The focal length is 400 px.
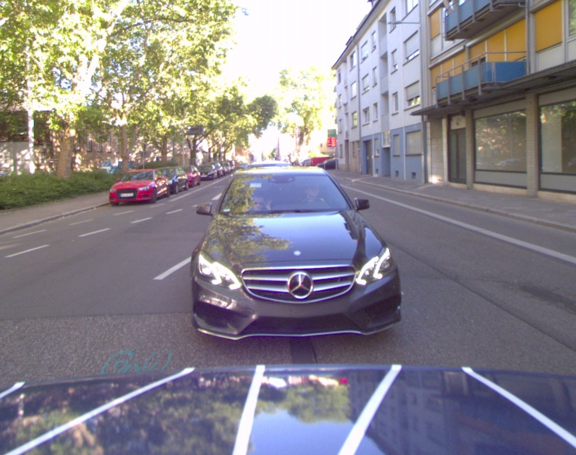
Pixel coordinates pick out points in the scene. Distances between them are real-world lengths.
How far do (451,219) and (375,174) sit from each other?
2159 cm

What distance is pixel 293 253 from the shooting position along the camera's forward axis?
12.0 ft

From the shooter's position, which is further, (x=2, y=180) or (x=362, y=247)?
(x=2, y=180)

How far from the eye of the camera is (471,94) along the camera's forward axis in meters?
14.0

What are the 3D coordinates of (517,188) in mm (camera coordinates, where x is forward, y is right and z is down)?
(14581, 7928, -1471)

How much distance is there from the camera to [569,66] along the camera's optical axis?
33.2 ft

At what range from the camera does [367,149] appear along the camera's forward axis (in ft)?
118

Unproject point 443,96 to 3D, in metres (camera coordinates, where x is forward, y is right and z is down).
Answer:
(16.09, 6.24, -5.35)

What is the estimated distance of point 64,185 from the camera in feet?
55.3

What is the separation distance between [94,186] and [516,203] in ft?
59.9

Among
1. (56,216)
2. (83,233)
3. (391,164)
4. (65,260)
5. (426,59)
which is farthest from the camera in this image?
(391,164)

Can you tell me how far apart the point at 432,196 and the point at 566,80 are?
21.7 ft

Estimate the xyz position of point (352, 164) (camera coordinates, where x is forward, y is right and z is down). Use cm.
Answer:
(4141, 641, -666)

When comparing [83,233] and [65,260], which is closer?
[65,260]

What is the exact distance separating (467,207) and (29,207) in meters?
15.2

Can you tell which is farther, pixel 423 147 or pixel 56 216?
pixel 423 147

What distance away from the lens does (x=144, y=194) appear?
15521 mm

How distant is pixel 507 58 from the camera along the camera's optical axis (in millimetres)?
14057

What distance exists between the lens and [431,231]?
964 centimetres

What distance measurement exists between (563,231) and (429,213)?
3.71 metres

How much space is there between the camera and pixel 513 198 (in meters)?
14.5

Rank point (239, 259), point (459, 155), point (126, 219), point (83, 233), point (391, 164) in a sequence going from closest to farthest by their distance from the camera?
point (239, 259) < point (83, 233) < point (126, 219) < point (459, 155) < point (391, 164)

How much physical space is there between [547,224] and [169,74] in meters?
28.9
